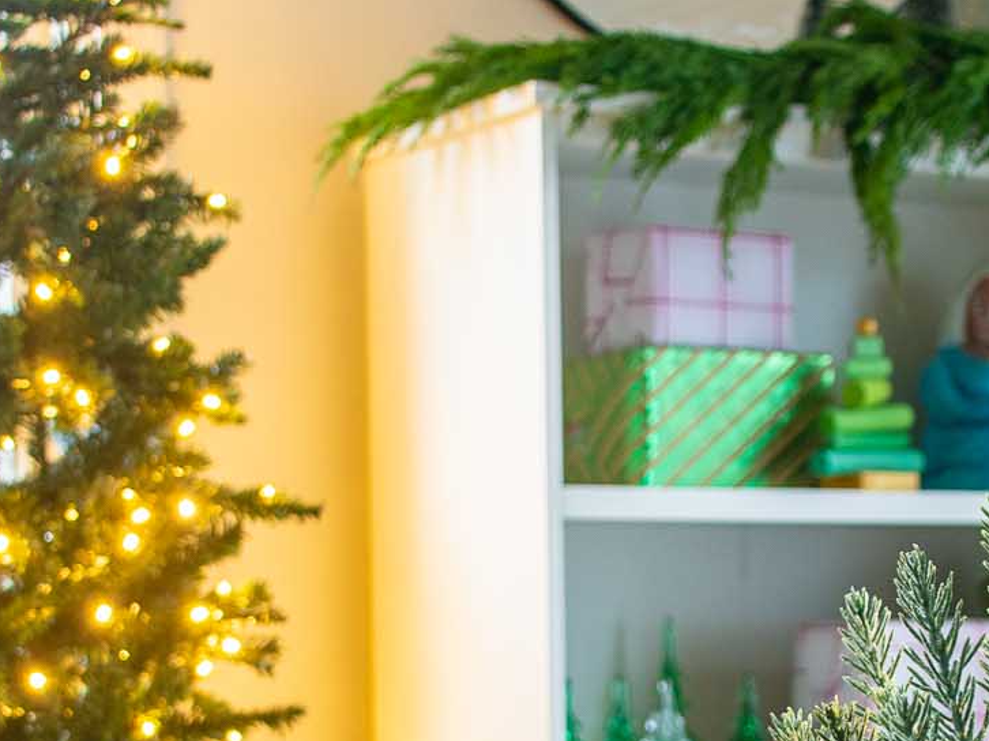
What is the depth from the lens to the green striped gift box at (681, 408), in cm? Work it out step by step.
Edges: (563, 414), (821, 420)
Physical span across the line of sight ≈ 26.6 cm
Span in pixels = √((821 − 563)² + (420 − 414)²) = 258 px
Focal length ≈ 2660 px
Distance from the camera = focal length × physical span ÷ span in pixels = 2660 × 26.6 ÷ 258 = 274.2 cm
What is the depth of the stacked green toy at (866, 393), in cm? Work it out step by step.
Edges: (874, 318), (830, 485)
Physical span across the line of sight ≈ 18.4 cm
Span in pixels = √((874 − 830)² + (485 − 318)²) = 173 px
Distance from the camera = focal length × physical span ÷ span in pixels = 2660 × 18.4 ÷ 173 = 282.9 cm
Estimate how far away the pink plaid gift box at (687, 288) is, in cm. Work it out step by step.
Edges: (583, 290), (793, 289)
Physical span across the line of sight ≈ 21.9 cm
Span in pixels = √((793 − 583)² + (290 − 289)²) = 210 px
Distance from the camera = focal length × physical span ÷ span in pixels = 2660 × 21.9 ÷ 210 = 277.4 cm
